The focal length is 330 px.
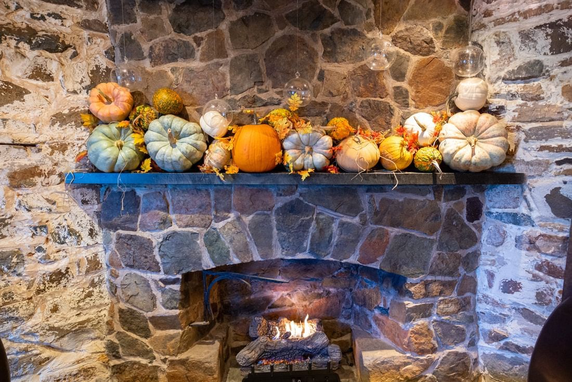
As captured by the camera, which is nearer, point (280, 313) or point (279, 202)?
point (279, 202)

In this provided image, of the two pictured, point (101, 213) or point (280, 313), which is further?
point (280, 313)

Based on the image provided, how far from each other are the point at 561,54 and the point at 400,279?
6.02 feet

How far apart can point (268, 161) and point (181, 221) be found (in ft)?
2.67

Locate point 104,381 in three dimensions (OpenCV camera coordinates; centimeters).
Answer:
(-143, 150, 259)

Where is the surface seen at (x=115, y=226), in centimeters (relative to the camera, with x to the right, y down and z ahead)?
(-129, 27, 250)

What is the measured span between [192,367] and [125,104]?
202cm

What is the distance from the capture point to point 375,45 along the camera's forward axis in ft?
7.07

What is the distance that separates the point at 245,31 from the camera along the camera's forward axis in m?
2.47

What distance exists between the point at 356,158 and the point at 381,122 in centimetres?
58

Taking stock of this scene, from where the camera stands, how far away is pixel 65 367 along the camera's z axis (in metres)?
2.45

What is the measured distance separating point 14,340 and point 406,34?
139 inches

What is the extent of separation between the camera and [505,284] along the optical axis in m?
2.38

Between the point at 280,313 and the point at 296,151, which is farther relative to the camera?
the point at 280,313

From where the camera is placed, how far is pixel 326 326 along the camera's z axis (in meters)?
3.05

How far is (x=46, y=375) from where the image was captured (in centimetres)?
237

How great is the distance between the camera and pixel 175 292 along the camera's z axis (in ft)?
8.23

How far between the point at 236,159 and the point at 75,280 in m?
1.57

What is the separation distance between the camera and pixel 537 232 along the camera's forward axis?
2.23m

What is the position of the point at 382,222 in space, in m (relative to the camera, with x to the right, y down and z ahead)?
(0.70, 0.23, 2.39)

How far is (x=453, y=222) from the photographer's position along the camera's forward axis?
2.41 meters
